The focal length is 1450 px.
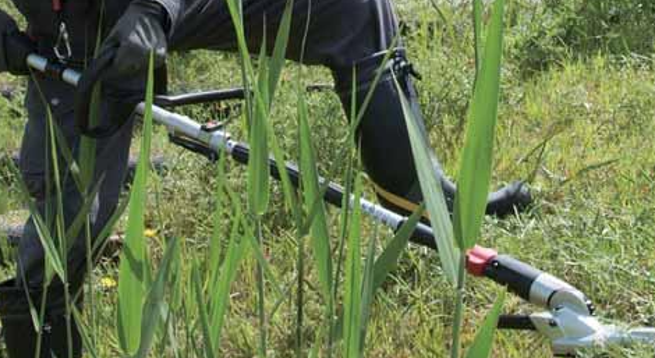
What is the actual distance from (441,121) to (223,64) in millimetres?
1805

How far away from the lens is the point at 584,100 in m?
5.45

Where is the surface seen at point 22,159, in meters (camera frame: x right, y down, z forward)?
(-0.72, -0.05, 3.45)

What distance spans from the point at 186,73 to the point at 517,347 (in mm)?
3545

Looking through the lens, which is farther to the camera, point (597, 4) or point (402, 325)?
point (597, 4)

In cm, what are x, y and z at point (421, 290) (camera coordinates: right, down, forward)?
(26, 31, 399)

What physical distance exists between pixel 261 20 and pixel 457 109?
75.6 inches

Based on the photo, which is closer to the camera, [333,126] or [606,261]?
[606,261]

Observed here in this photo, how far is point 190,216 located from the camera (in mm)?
5049

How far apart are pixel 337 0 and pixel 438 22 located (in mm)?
3205

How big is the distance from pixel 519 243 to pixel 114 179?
1.13 metres

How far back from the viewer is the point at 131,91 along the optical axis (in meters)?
3.28

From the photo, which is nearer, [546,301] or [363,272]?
[363,272]

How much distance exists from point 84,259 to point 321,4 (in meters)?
0.86

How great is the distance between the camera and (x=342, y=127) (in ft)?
16.8

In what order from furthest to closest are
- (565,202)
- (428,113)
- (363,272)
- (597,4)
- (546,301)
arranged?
(597,4), (428,113), (565,202), (546,301), (363,272)

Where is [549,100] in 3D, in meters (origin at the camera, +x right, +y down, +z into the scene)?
(0.85, -0.30, 5.53)

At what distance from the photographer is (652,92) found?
17.7 feet

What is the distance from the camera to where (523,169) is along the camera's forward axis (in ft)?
16.3

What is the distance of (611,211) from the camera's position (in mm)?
4260

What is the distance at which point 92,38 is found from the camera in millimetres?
3618

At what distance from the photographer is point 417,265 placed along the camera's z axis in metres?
4.13

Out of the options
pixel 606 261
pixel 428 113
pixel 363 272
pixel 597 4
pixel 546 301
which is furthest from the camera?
pixel 597 4
